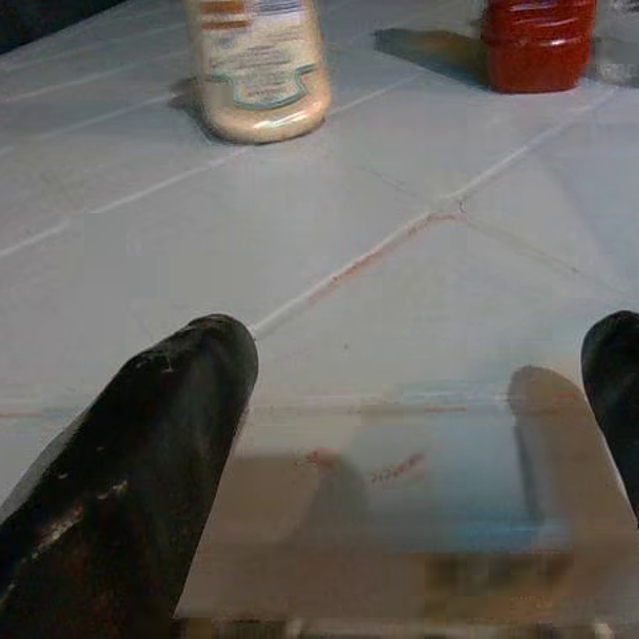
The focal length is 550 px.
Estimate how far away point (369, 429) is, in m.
0.122
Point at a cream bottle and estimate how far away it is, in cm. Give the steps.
Pixel: (256, 68)
Edges: (196, 76), (324, 57)
Apparent size = √((324 - 196)² + (76 - 57)²) = 129 px
Real size ≈ 5.7 cm
Depth = focal length × real size / apparent size = 550 × 5.7 / 129 = 24.3 cm
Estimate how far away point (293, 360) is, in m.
0.141
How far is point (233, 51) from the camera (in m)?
0.224
